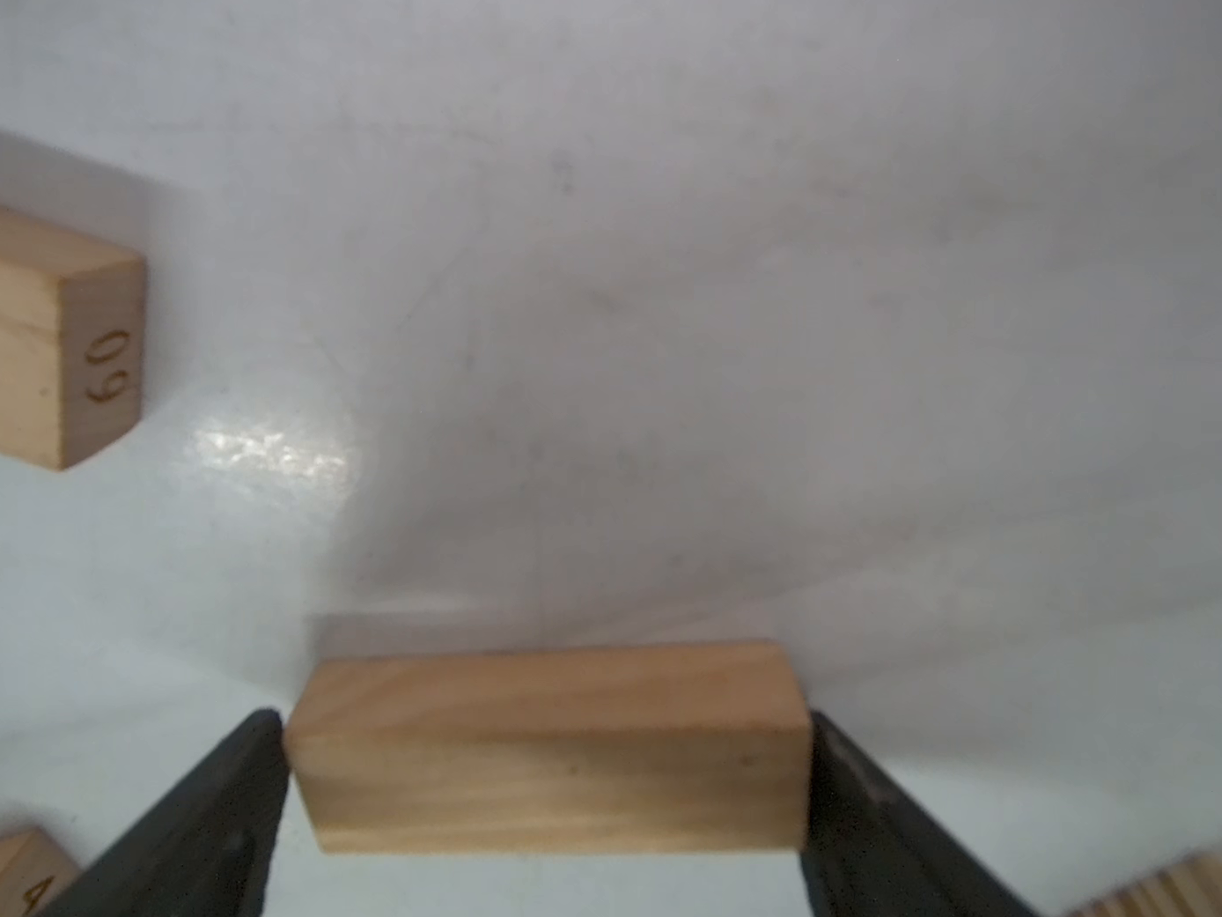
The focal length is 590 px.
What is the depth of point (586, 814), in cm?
8.4
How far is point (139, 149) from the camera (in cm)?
7.4
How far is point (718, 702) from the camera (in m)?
0.082
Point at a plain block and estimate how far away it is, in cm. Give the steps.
Location: (620, 748)
Opposite edges: (290, 757), (810, 745)
Size in pixels = sqrt((810 - 290)**2 + (757 - 745)**2) = 520 px
Physical size ~ 7.2 cm
Distance = focal length * physical size / size in pixels = 590 * 7.2 / 520 = 8.2 cm
